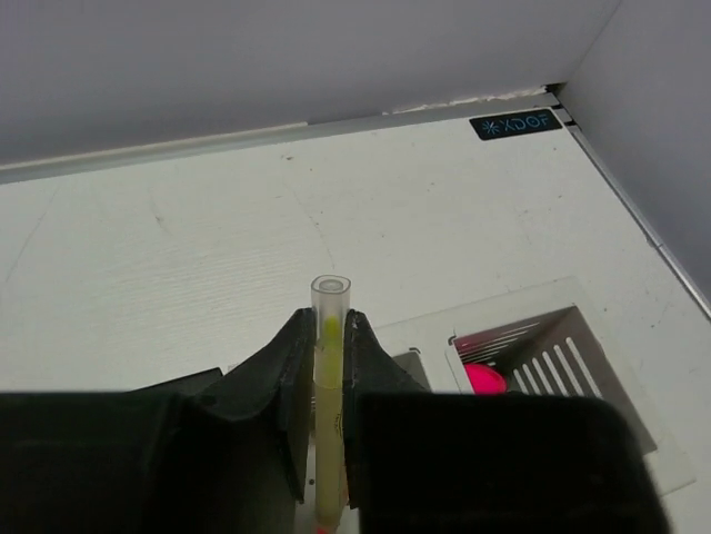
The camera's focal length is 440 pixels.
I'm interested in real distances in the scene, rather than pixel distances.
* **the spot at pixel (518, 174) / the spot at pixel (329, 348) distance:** 385 millimetres.
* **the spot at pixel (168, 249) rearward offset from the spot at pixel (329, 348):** 225 millimetres.
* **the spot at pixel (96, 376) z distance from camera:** 305 millimetres.
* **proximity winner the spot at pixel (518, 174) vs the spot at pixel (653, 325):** The spot at pixel (653, 325).
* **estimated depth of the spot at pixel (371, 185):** 419 millimetres.
